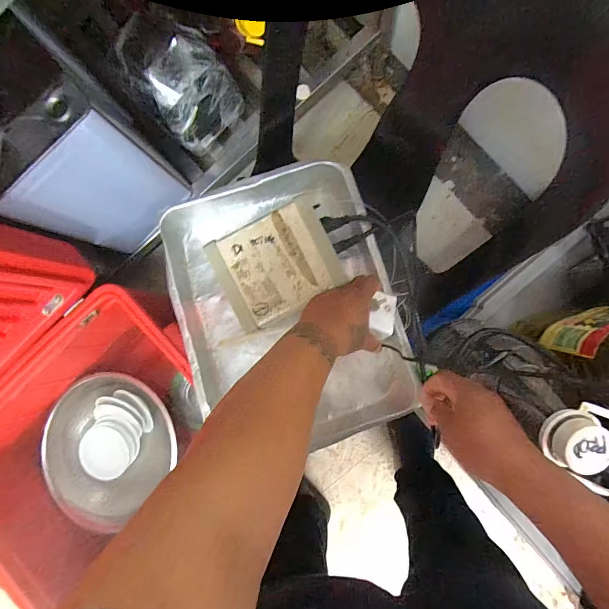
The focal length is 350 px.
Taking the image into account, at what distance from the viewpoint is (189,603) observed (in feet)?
0.555

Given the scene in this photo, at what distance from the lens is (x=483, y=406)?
1.146ft

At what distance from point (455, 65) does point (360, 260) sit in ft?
0.956

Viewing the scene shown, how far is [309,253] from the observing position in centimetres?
50.5

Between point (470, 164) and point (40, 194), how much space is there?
0.987 m

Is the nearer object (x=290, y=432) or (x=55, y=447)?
(x=290, y=432)

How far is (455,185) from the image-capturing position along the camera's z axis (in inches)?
37.90

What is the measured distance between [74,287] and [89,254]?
0.416ft

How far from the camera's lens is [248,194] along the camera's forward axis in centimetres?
59.3

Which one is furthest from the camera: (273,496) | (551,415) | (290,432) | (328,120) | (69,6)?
(328,120)

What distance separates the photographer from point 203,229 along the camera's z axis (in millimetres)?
599

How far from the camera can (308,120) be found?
97.4 centimetres

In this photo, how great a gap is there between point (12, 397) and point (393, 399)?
779 mm

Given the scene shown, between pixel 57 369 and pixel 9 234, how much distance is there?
0.350 m

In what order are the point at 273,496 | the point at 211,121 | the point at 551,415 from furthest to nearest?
the point at 211,121 > the point at 551,415 > the point at 273,496

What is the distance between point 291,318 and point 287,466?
0.260 meters

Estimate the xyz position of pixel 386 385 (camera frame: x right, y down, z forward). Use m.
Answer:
(0.135, 0.133, 0.569)

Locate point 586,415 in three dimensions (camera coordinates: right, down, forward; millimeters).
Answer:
(281, 110, 346)

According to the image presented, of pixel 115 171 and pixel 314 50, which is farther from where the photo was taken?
pixel 314 50

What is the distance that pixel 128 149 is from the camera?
0.666 metres

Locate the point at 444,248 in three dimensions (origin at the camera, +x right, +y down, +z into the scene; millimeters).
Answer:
(395, -157, 981)

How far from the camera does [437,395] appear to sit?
398 mm

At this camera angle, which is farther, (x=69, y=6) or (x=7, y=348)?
(x=7, y=348)
